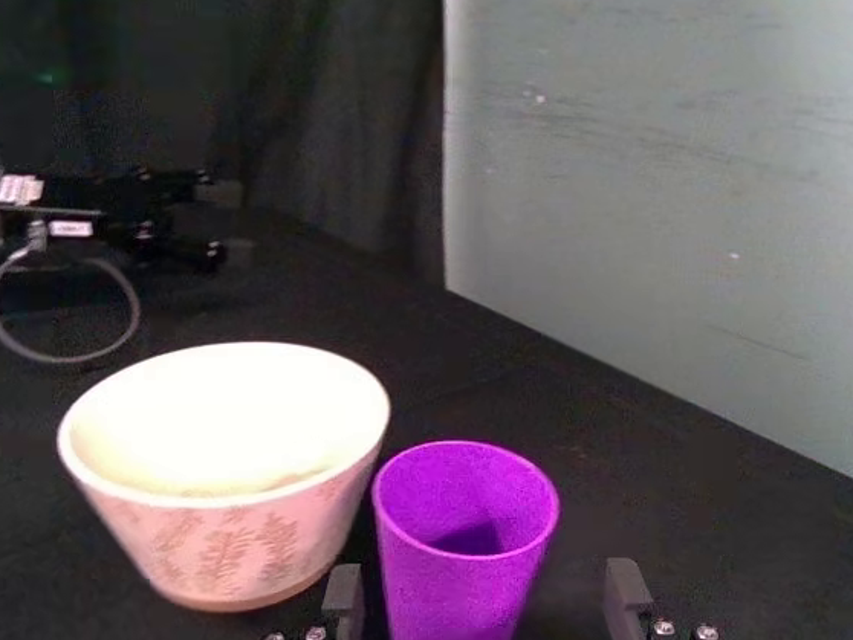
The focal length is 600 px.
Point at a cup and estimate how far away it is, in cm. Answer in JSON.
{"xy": [467, 558], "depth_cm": 18.0}
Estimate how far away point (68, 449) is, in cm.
22.6
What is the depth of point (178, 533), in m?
0.21
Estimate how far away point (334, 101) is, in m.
0.90
